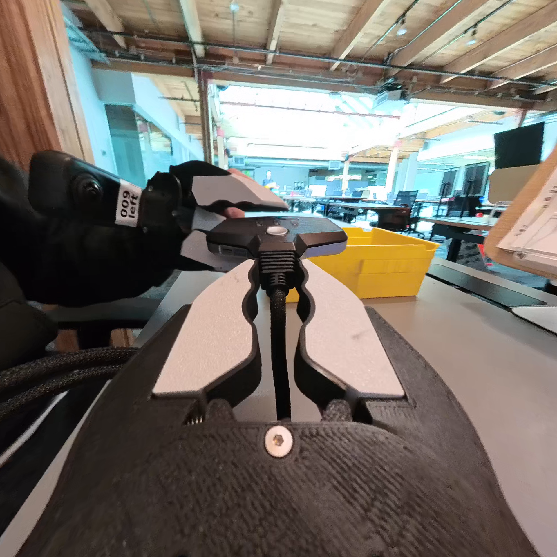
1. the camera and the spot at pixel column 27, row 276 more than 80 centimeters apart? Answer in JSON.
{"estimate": false}
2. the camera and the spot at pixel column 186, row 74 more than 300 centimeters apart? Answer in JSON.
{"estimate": true}
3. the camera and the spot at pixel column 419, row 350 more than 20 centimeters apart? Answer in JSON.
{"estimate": true}
